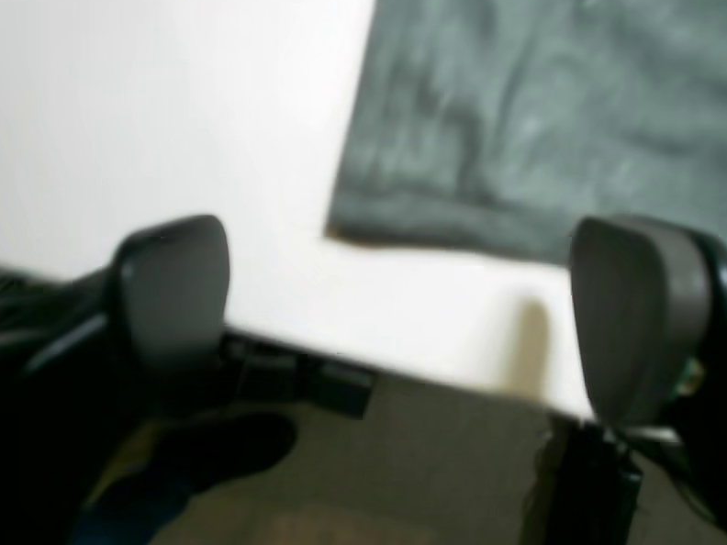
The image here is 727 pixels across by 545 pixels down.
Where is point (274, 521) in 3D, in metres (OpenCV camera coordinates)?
(-0.162, 0.455, 0.920)

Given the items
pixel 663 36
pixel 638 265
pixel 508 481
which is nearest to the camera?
pixel 638 265

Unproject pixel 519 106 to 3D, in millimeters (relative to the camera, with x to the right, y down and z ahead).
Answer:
(42, -45, 133)

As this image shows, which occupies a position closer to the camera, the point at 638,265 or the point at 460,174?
the point at 638,265

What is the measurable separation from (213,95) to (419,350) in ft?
0.306

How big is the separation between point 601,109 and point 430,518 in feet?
2.950

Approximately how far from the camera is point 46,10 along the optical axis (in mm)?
154

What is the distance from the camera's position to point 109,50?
0.496 ft

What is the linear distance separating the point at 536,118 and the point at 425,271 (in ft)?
0.168

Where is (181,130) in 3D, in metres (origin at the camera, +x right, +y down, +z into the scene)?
(-0.052, -0.041, 0.148)

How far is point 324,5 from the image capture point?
141 millimetres

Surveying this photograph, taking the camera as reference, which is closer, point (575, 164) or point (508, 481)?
point (575, 164)

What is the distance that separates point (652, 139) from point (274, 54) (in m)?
0.106

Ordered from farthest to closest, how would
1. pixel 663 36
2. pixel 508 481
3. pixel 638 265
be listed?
pixel 508 481, pixel 663 36, pixel 638 265

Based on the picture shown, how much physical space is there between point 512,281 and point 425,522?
87.6 centimetres

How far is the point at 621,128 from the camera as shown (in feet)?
0.422

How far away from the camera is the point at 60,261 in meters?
0.156

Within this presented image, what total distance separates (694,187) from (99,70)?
0.171 metres

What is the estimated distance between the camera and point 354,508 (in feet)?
2.960

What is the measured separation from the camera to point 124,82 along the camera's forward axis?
15.1cm

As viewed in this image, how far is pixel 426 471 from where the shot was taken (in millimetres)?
883

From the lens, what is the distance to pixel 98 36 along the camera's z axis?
152 mm

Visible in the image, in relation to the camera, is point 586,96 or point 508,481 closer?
point 586,96
